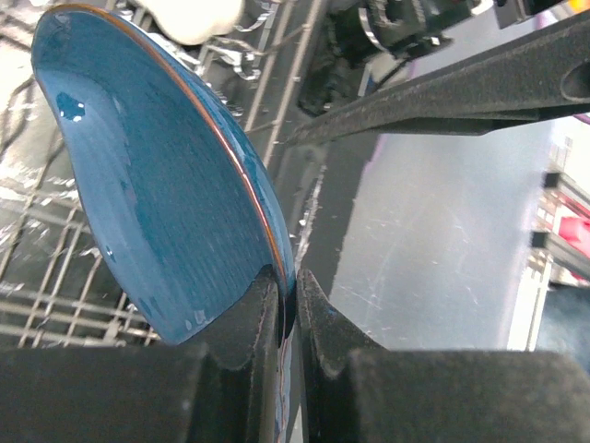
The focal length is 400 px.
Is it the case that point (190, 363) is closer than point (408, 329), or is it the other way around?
point (190, 363)

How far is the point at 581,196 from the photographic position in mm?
723

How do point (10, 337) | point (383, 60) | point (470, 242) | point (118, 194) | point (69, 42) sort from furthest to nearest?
point (470, 242) > point (383, 60) > point (10, 337) > point (118, 194) > point (69, 42)

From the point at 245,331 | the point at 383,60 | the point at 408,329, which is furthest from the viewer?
the point at 408,329

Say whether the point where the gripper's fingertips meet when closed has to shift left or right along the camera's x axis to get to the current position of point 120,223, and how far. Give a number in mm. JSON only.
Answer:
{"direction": "left", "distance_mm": 83}

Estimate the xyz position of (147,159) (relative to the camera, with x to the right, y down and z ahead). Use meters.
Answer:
(-0.064, -0.027, 0.172)

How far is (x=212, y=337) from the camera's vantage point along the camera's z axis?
80mm

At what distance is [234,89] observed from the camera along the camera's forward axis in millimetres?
381

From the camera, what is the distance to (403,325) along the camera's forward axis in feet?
1.68

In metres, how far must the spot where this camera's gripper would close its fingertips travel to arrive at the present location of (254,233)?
0.02

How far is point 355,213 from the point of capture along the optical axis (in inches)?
18.21

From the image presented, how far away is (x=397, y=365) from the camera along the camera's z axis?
0.03 meters

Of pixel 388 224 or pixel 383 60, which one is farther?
pixel 388 224

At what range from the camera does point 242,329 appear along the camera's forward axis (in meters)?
0.09

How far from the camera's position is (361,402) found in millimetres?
32

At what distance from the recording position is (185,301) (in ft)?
0.62

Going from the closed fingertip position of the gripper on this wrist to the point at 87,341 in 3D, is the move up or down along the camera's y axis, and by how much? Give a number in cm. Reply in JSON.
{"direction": "down", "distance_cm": 7.7}

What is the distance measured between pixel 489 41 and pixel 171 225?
0.60 m

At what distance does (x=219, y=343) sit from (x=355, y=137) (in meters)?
0.41

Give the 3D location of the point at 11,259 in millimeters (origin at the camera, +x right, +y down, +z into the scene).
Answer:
(-209, 28, 289)

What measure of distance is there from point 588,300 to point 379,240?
0.71 m

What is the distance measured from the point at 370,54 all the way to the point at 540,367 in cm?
42.5

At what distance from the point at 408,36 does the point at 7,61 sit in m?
0.31

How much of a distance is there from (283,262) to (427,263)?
1.479ft

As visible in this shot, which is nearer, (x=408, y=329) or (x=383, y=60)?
(x=383, y=60)

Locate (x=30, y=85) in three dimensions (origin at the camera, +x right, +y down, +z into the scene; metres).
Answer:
(-0.197, -0.101, 0.294)

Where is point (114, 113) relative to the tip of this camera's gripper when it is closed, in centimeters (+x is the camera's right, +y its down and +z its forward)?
(-7.3, -6.5, 1.9)
